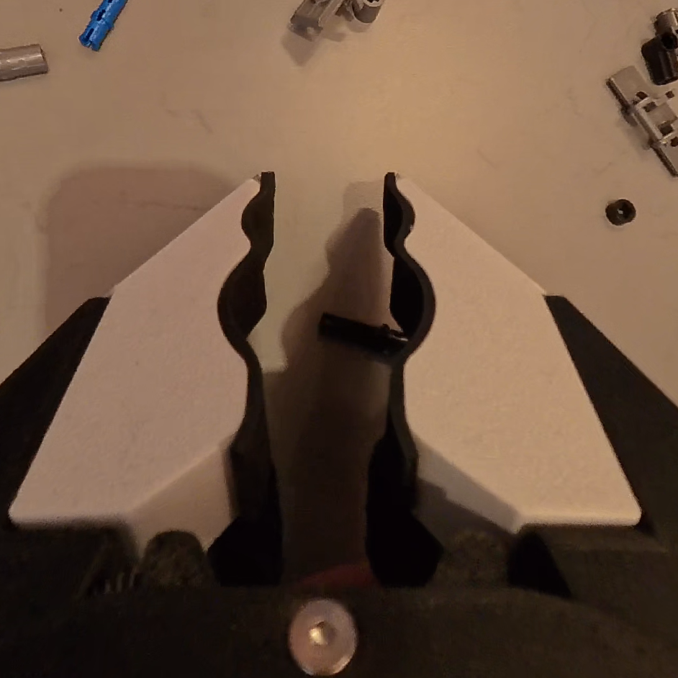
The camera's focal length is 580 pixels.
(1) From where this photo was taken, how far away is the point at [447, 196]?
Solution: 16.3 cm
(2) I'd like the distance from the camera to the point at [214, 216].
Solution: 11.0 cm
(3) At what distance from the camera does the point at [502, 615] appear?
Solution: 5.7 cm
(4) Of the point at [47, 674] and the point at [140, 200], which one is farther from the camera?
Solution: the point at [140, 200]
(5) Where along the depth axis is the point at [47, 466], counting from the camera?
Solution: 7.0 cm
(6) How far from the point at [140, 200] is the point at [502, 615]?
Solution: 12.5 cm
